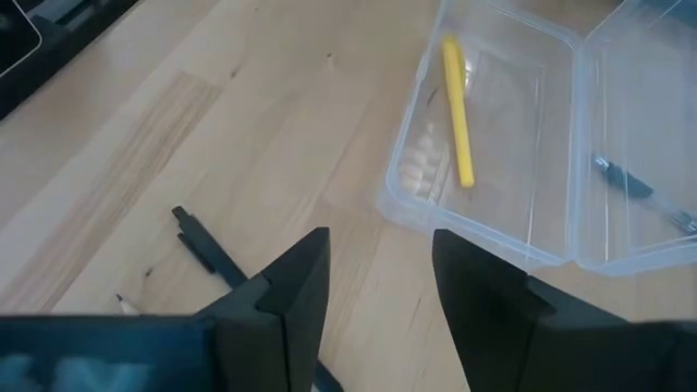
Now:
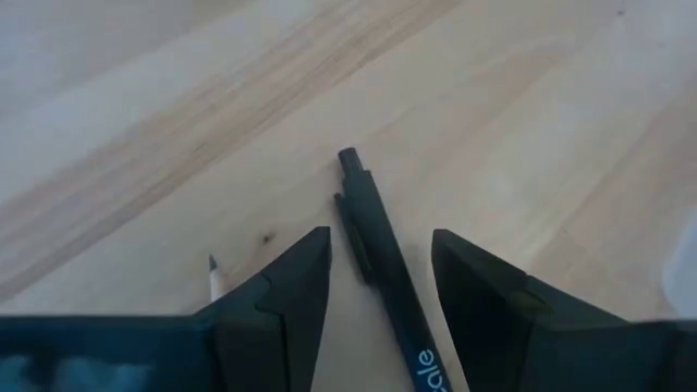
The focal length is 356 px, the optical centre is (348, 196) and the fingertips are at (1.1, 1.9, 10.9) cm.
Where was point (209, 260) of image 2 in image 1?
[117, 296]
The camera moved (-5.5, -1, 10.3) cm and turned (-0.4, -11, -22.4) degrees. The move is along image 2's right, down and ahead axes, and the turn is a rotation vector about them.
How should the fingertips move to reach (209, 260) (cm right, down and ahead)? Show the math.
Same point in image 1: (117, 296)
Lens distortion: small
Without the rotation = (117, 296) rotated by (0.4, 11, 22.4) degrees = (186, 210)
Parallax in y = 210 - 260 = -50 px
Pixels from centre = 210 - 196 = 14 px
Depth = (focal length * move down - pixels from centre * move ahead) / parallax = (356 * (-1) - 14 * 10.3) / (-50) = (-356 - 144.2) / (-50) = -500.2 / (-50) = 10.0 cm
Right of the camera = (x - centre x) * depth / focal length = (209 - 348) * 10.0 / 356 = -3.9 cm
Down from the camera = (y - centre y) * depth / focal length = (260 - 196) * 10.0 / 356 = 1.8 cm
From the fingertips = (right, down, depth) - fingertips = (-3.9, 1.8, 10.0) - (1.1, 1.9, 10.9) = (-5.0, -0.1, -0.9) cm
Between the fingers? maybe
